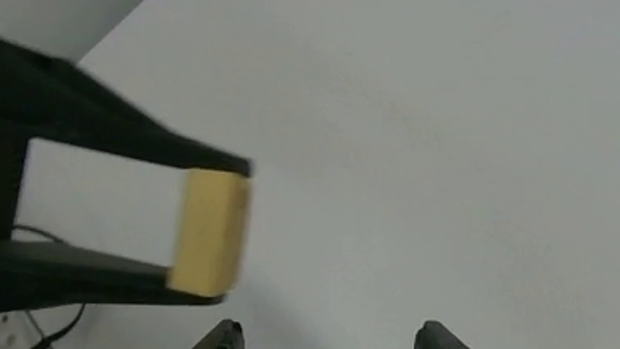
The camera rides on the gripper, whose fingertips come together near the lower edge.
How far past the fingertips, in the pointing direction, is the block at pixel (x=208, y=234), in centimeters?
~3 centimeters
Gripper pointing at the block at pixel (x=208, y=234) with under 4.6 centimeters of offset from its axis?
yes
